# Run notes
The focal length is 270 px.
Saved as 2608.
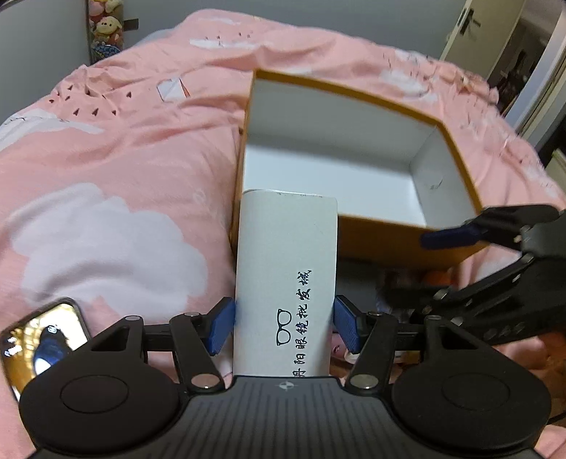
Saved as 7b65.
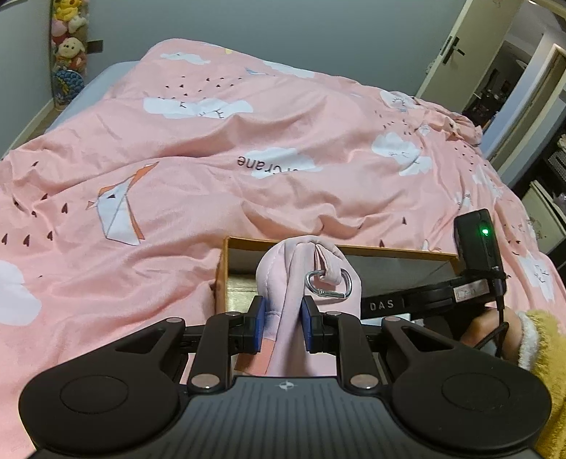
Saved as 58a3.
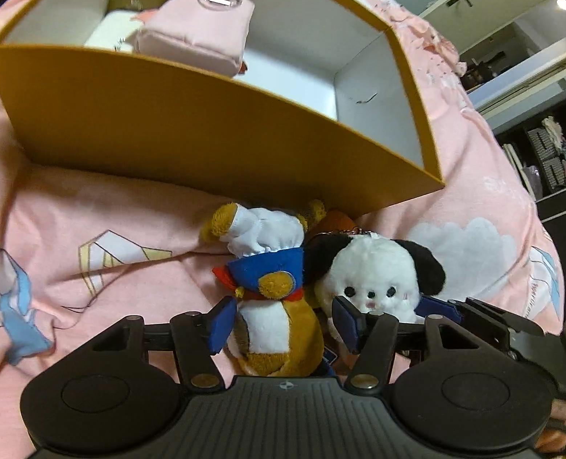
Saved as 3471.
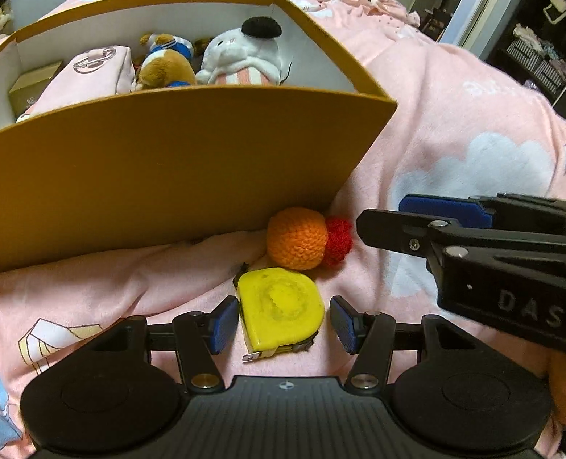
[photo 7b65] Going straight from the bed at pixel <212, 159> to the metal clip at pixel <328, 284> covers 31.8 cm.
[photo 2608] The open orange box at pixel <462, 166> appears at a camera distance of 30.8 cm.
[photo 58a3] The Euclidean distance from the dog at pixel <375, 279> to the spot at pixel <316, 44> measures 27.8 cm.
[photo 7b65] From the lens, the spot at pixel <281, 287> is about 14.9 cm away.
